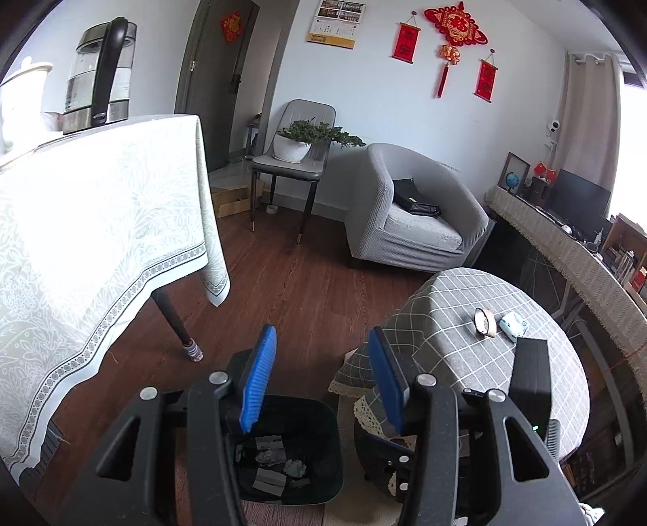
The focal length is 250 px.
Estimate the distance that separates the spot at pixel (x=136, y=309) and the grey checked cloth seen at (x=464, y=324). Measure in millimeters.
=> Roughly 539 millimeters.
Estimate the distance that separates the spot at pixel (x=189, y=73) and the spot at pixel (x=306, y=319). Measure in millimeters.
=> Roughly 2123 millimeters.
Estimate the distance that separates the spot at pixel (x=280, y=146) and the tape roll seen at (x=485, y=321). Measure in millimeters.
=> Roughly 1321 millimeters.
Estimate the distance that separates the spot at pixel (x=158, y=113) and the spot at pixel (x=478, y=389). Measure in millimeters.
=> Roughly 2259 millimeters.
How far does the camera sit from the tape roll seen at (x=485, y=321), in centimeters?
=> Roughly 35.6 centimeters.
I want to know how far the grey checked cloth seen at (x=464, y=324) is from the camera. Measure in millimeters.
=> Roughly 356 millimeters.
